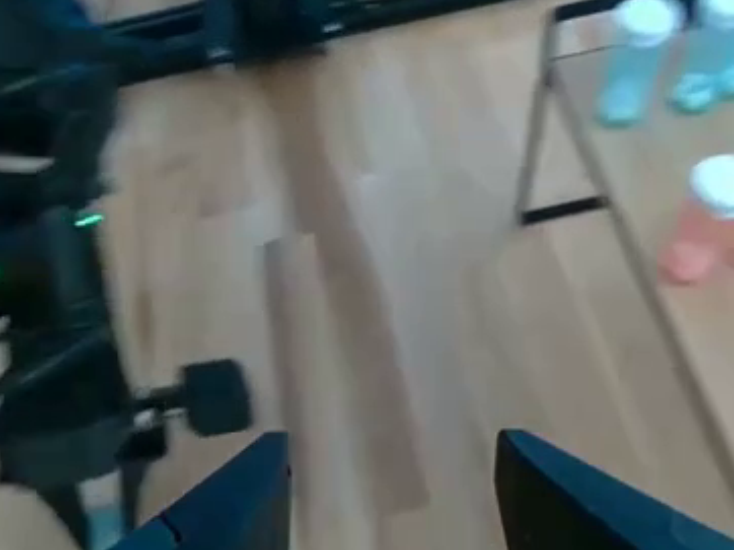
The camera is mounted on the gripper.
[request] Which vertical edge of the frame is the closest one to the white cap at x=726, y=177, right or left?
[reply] Right
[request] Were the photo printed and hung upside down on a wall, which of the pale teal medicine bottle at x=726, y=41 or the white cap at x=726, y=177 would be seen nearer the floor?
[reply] The pale teal medicine bottle
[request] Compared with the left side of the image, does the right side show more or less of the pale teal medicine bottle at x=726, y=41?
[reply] More
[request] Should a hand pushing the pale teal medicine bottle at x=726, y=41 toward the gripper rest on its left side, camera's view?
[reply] No
